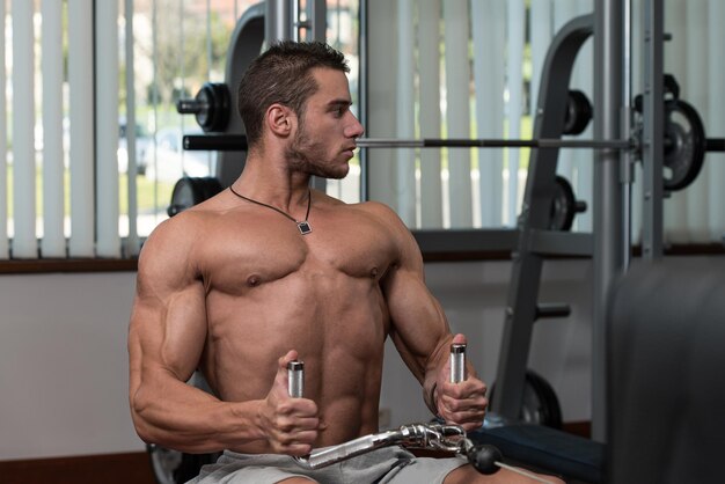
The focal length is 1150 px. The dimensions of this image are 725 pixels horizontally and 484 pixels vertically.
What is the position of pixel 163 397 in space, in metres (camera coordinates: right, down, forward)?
(-0.26, 0.20, 1.51)

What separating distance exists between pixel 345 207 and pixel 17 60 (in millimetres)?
1622

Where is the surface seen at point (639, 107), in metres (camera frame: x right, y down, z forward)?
(0.69, -0.33, 2.85)

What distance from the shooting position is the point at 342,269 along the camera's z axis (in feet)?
5.66

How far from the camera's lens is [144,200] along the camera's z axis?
10.7ft

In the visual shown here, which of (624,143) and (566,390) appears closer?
(624,143)

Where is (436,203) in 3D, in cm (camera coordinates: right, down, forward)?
(23, -12, 358)

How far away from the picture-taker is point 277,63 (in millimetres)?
1721

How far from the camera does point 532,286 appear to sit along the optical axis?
328 centimetres

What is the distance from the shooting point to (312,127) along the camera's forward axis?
1.71 metres

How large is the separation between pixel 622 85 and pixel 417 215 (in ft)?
3.10

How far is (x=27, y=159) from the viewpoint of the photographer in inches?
122

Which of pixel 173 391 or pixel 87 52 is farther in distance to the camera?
pixel 87 52

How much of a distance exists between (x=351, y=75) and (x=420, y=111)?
242 millimetres

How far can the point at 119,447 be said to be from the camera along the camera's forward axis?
10.7 feet

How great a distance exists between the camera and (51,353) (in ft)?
10.4

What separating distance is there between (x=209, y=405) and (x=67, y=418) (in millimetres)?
1848

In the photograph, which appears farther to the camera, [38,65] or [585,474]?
[38,65]

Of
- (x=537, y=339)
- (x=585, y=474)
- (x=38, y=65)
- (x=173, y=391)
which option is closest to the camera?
(x=173, y=391)

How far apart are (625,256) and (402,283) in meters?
1.19

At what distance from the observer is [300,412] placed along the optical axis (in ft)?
4.33

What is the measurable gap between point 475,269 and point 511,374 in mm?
481

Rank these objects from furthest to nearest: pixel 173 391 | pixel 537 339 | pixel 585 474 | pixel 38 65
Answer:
pixel 537 339 > pixel 38 65 > pixel 585 474 > pixel 173 391
